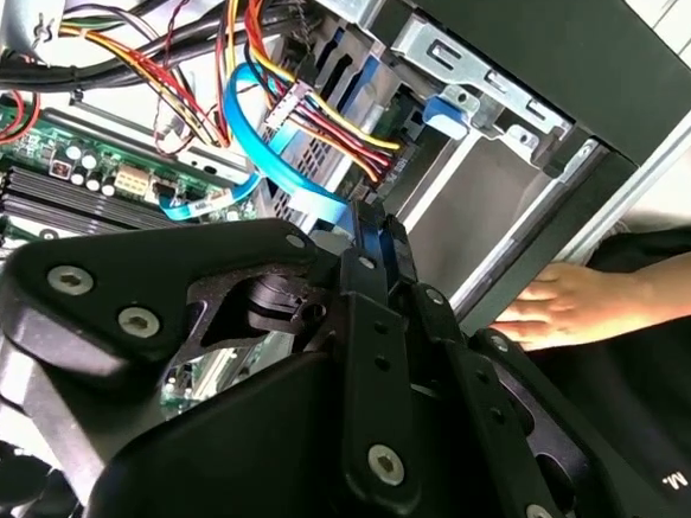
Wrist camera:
The point at column 394, row 142 appears at a camera distance of 17.5 cm.
Looking at the point at column 448, row 516 and the point at column 20, row 38, what sits nearer the lens is the point at column 448, row 516.
From the point at column 144, row 392 to the point at column 448, row 516 it is 5.0 cm.
Taking depth into account, the point at column 505, row 83 and the point at column 20, row 38 are 20.9 cm apart.
The distance from the point at column 394, row 142 to the point at column 307, row 319 is 8.9 cm.
The camera is separated from the point at column 368, row 363 by 8.2 cm.
The camera's distance to the point at column 307, row 319 comes out to 11.4 cm.
The camera sees the point at column 505, row 83 at a depth of 16.1 cm.
